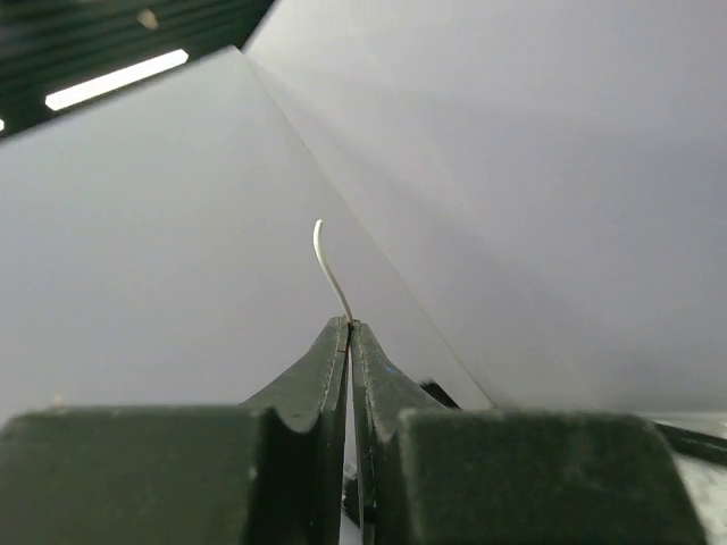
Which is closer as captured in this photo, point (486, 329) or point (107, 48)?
point (486, 329)

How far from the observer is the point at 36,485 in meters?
0.030

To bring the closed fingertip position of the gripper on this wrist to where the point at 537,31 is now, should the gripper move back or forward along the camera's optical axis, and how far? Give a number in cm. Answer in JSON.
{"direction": "forward", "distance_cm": 41.4}

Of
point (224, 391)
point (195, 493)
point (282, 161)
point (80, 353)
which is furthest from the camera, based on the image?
point (282, 161)

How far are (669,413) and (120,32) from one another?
3138mm

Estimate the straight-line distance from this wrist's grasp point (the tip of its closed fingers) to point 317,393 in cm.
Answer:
6.5

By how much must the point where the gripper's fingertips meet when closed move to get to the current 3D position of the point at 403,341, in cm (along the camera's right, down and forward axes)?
(10.7, 12.0, 80.6)

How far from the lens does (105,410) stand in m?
0.034

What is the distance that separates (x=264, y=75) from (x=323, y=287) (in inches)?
16.63

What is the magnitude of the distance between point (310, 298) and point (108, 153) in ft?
1.322

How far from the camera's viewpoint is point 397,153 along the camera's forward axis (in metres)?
0.798

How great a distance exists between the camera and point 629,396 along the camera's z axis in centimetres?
83.3

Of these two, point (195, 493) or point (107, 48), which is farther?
point (107, 48)

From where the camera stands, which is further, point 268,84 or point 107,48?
point 107,48

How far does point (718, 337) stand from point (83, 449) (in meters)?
0.875

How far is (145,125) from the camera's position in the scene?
2.328ft

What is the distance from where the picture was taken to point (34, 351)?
1.822 ft

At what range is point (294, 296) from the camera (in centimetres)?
81.2

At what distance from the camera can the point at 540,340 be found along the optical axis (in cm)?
87.6

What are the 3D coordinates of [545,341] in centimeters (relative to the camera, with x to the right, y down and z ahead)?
(37.5, 12.7, 87.0)

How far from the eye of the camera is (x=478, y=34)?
60.4cm

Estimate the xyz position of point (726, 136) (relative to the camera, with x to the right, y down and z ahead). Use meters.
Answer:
(0.447, -0.168, 0.529)

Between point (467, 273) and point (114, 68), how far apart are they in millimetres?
2921

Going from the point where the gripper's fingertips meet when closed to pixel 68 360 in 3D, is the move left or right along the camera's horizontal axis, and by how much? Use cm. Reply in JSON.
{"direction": "left", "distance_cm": 37.3}

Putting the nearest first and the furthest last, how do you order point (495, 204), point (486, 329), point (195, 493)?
point (195, 493) → point (495, 204) → point (486, 329)

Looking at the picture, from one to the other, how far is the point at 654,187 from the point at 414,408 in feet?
2.231

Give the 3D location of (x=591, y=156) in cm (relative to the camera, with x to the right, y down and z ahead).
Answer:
(33.5, -17.1, 62.5)
